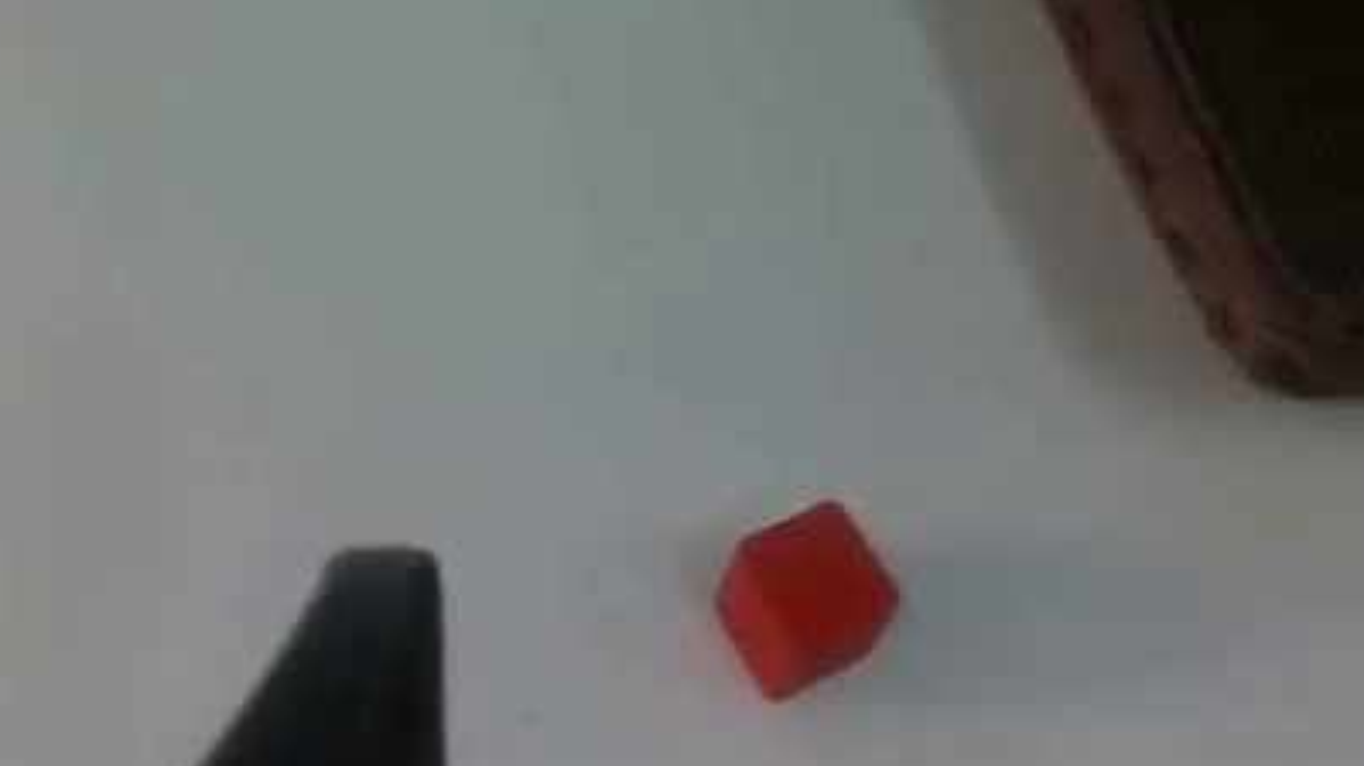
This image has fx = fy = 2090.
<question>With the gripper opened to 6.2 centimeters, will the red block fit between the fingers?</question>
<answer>yep</answer>
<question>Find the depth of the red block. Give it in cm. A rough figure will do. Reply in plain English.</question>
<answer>It's roughly 47 centimeters from the lens.</answer>
